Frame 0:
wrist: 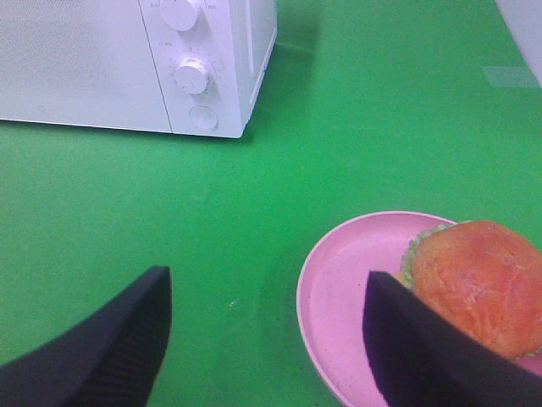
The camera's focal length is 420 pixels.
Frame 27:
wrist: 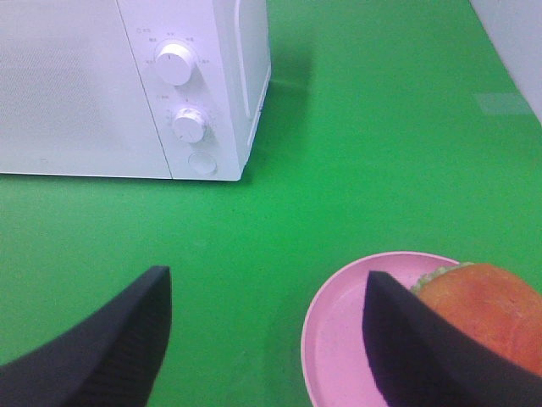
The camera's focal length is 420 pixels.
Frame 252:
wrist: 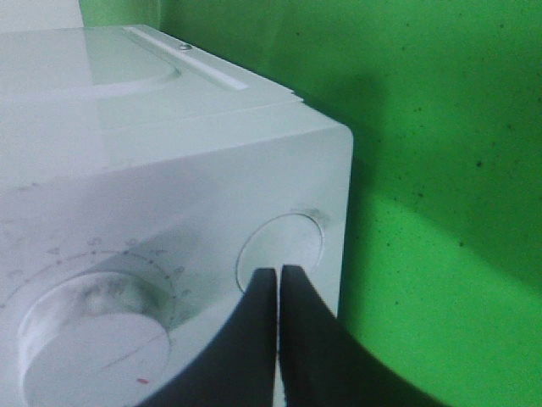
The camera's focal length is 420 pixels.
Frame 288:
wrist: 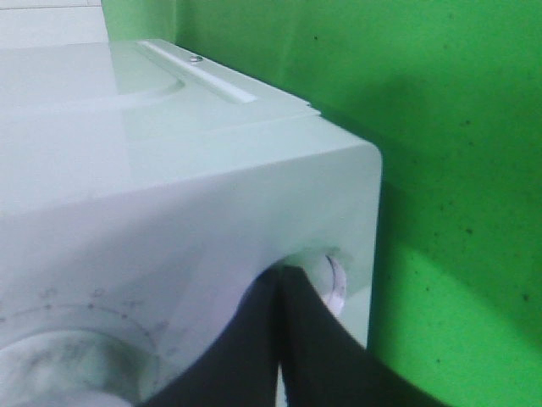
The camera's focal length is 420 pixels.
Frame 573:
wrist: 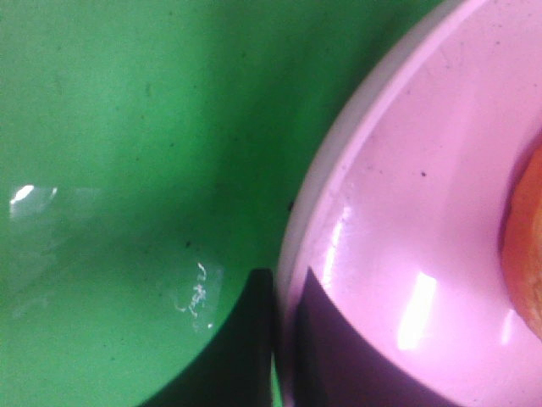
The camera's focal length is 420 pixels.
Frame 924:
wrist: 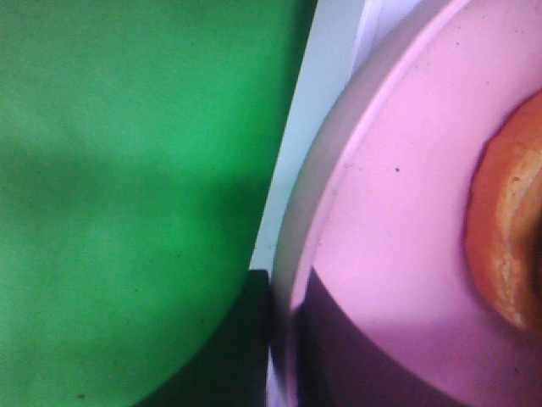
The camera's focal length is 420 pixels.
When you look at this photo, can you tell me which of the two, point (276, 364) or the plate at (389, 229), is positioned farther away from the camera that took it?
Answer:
the plate at (389, 229)
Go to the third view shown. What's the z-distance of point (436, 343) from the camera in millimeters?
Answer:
155 mm
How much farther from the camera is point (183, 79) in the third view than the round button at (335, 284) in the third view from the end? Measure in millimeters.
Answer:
68 mm
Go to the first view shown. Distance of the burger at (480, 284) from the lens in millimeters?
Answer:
271 mm
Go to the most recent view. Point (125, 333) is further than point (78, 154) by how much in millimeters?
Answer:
24 mm
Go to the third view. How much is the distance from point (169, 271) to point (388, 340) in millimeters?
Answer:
103 mm
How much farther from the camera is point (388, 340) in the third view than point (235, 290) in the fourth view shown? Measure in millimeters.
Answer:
71 mm
